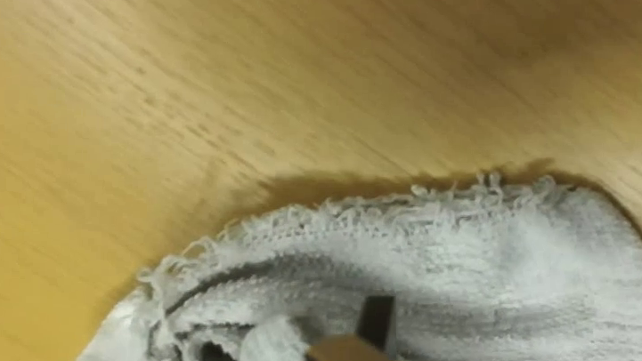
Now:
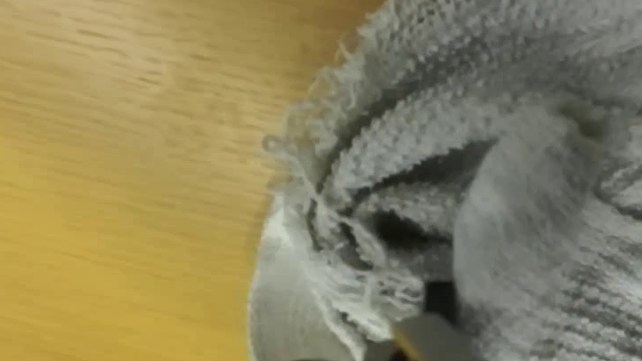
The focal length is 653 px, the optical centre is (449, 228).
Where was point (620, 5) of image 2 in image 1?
[422, 281]
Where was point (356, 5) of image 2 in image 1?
[251, 194]
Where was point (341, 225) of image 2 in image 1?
[174, 344]
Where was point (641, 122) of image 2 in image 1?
out of view
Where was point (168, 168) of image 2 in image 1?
[55, 229]
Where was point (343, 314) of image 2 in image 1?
out of view
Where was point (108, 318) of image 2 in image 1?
out of view
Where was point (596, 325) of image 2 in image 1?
out of view
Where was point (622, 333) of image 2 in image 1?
out of view
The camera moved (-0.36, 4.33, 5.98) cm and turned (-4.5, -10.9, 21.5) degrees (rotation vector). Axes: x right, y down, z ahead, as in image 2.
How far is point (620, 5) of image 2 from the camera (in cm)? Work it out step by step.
In image 1: (422, 281)
Lens distortion: small
With the camera's turn undone = (422, 281) rotated by (4.5, 10.9, -21.5) degrees = (556, 214)
Parallax in y = 214 - 5 = 209 px
Pixels from centre = 214 - 228 = -14 px
Depth = (focal length · move down - pixels from centre · move ahead) / parallax = (653 · 4.33 - (-14) · 5.98) / 209 = (2827.49 - (-83.72)) / 209 = 2911.21 / 209 = 13.9 cm
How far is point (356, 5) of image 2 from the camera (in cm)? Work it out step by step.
In image 1: (251, 194)
Lens distortion: small
With the camera's turn undone = (251, 194) rotated by (4.5, 10.9, -21.5) degrees = (370, 196)
Parallax in y = 196 - 5 = 191 px
Pixels from centre = 196 - 228 = -32 px
Depth = (focal length · move down - pixels from centre · move ahead) / parallax = (653 · 4.33 - (-32) · 5.98) / 191 = (2827.49 - (-191.36)) / 191 = 3018.85 / 191 = 15.8 cm
